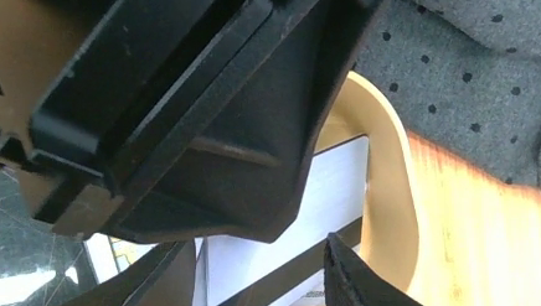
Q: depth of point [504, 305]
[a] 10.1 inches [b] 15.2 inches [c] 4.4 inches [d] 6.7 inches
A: [a] 10.1 inches
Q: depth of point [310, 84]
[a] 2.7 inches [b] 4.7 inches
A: [b] 4.7 inches
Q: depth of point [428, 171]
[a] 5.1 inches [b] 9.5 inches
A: [b] 9.5 inches
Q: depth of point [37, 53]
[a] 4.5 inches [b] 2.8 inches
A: [b] 2.8 inches
